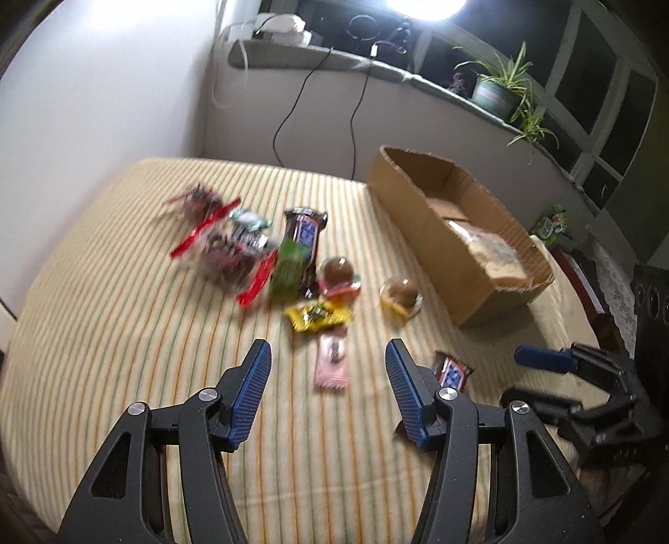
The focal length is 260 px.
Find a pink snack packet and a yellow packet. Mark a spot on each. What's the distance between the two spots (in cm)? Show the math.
Pink snack packet: at (330, 375), depth: about 16.5 cm
Yellow packet: at (317, 316), depth: about 18.7 cm
Difference in the image plane: about 3.9 cm
Depth difference = 18.7 - 16.5 = 2.2 cm
Total distance = sqrt(difference in the image plane^2 + depth difference^2) = sqrt(3.9^2 + 2.2^2) = 4.5 cm
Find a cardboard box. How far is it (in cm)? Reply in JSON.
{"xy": [456, 274], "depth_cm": 21.8}
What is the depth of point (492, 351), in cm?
21.2
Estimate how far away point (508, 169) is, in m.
0.616
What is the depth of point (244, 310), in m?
0.183
